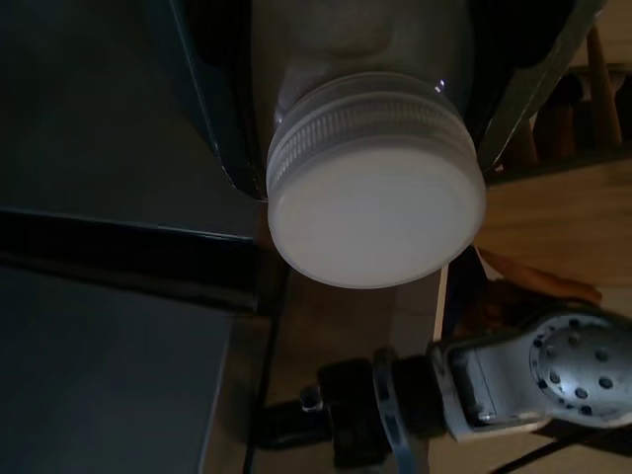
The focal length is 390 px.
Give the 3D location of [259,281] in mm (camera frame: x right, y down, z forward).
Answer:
(-39, 27, 268)

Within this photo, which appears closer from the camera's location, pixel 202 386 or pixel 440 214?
pixel 440 214

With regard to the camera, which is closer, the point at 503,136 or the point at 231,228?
the point at 503,136

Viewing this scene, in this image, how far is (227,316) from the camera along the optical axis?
24.9 centimetres

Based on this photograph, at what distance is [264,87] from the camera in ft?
0.23

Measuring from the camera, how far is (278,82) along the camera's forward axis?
7.0 centimetres

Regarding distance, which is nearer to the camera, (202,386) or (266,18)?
(266,18)

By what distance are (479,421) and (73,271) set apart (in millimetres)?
308

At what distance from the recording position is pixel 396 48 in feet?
0.22

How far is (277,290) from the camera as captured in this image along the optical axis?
0.965 feet

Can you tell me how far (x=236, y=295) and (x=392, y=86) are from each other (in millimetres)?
220

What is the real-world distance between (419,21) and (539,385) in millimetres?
211

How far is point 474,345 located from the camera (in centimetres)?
23.4

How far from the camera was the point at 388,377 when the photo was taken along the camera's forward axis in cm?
23.9

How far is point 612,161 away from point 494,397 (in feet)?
0.99

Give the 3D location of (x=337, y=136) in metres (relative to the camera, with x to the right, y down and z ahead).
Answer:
(0.003, -0.016, 0.060)

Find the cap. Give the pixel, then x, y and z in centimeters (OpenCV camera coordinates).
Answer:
(374, 201), at (1.0, -0.7, 6.4)

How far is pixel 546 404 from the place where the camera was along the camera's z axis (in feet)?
0.68
